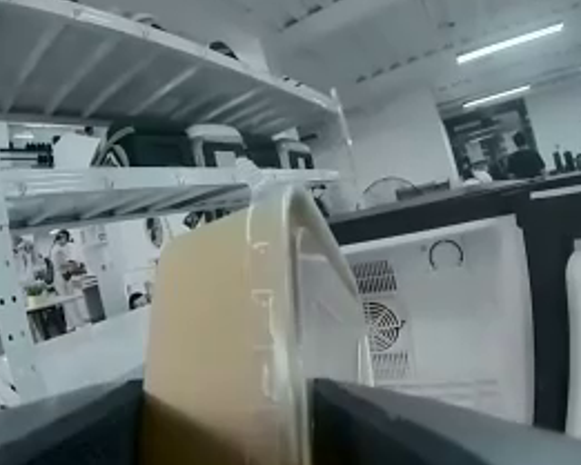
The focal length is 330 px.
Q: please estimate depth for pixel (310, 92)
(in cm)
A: roughly 172.7 cm
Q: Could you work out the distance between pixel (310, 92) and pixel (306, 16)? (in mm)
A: roughly 1446 mm
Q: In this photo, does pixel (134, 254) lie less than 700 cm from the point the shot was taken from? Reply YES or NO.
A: YES
